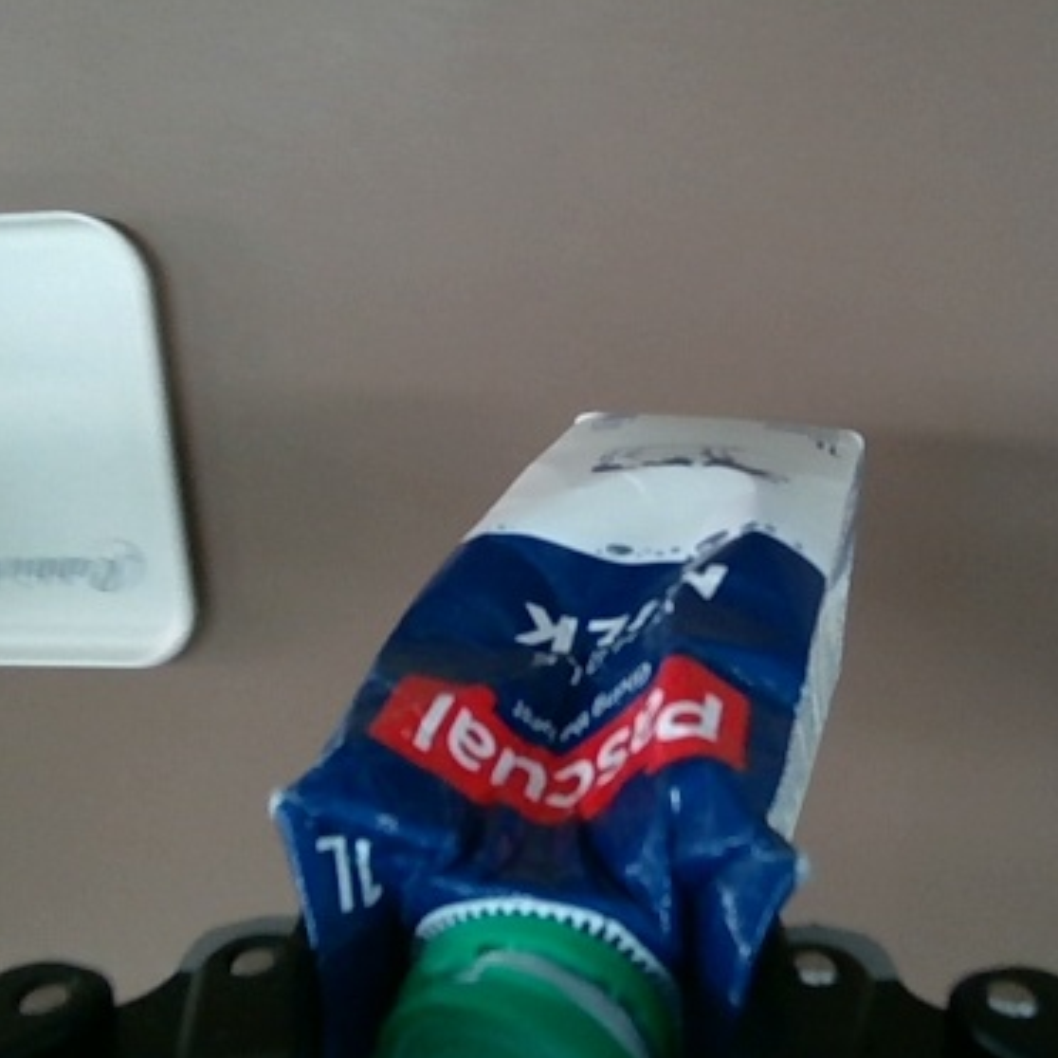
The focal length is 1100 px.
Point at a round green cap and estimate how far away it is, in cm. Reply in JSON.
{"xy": [533, 1016], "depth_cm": 10.3}
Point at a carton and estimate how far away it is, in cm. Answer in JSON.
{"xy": [598, 729], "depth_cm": 13.0}
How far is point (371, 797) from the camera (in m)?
0.115
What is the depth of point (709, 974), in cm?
11.0
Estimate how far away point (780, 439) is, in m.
0.230
